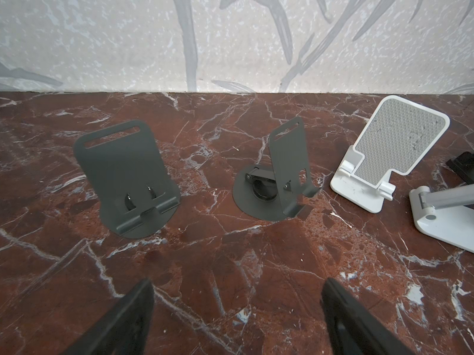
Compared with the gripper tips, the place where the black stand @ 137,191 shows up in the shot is higher.
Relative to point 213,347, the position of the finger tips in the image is higher.
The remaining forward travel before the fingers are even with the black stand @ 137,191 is 95 mm.
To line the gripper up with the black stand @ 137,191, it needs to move 92 mm to the left.
